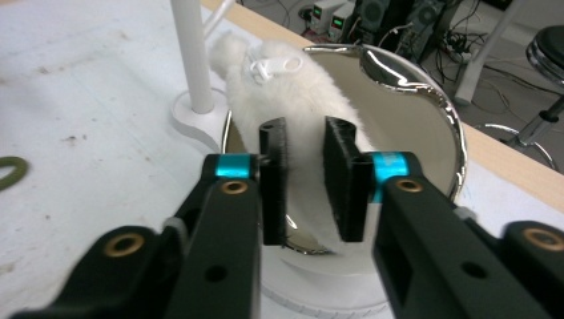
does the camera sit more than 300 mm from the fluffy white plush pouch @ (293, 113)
Nope

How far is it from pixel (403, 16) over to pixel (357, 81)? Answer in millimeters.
Approx. 1483 mm

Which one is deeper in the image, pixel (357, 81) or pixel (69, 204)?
Pixel (69, 204)

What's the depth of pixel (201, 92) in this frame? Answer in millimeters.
Approx. 253 mm

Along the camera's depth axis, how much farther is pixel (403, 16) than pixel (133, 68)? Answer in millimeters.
Approx. 1064 mm

